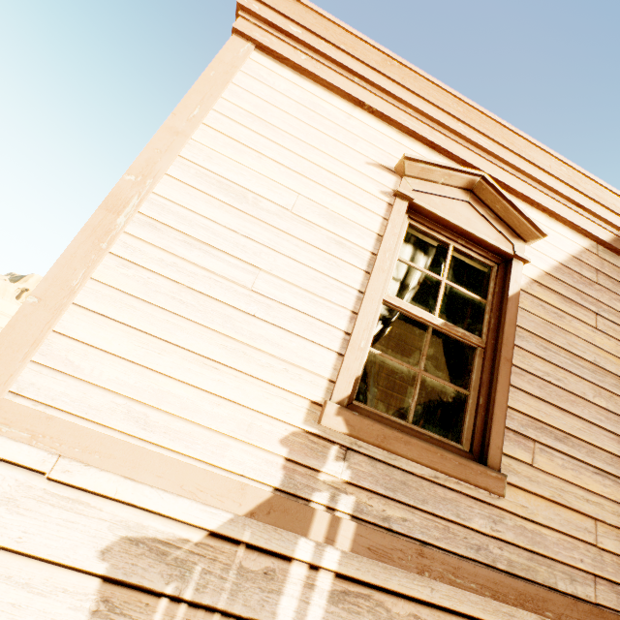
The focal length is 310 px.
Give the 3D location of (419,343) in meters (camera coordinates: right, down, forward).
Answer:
(2.05, 0.62, 5.78)

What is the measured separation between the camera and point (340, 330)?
2.01 meters

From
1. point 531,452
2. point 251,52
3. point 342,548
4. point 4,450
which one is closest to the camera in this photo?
point 4,450

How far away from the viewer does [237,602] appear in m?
1.48

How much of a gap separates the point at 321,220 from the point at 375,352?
1.01m

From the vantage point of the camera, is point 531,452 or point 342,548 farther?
point 531,452

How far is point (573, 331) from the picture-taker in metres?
2.59

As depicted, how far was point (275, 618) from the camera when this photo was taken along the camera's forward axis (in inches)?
58.9

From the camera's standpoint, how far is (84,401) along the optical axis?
60.4 inches

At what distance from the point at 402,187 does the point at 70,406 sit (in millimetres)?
2586

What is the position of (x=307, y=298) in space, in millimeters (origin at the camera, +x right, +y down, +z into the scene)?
(-16, -72, 2014)

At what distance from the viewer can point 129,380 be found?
1611 mm

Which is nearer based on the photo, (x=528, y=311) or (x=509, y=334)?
(x=509, y=334)

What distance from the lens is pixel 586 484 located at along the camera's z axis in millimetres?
2197

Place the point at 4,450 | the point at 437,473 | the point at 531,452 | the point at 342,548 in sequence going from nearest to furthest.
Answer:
the point at 4,450 → the point at 342,548 → the point at 437,473 → the point at 531,452

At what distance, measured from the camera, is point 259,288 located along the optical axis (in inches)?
76.5

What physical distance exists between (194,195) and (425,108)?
7.00 ft

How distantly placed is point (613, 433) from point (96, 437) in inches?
138

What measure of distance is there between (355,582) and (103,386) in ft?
5.45

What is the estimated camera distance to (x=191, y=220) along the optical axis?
1948 mm

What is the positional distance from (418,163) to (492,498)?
2.44 m

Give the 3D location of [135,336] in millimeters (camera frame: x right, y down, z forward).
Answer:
(-945, 144, 1676)

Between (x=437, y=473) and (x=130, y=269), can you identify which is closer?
(x=130, y=269)
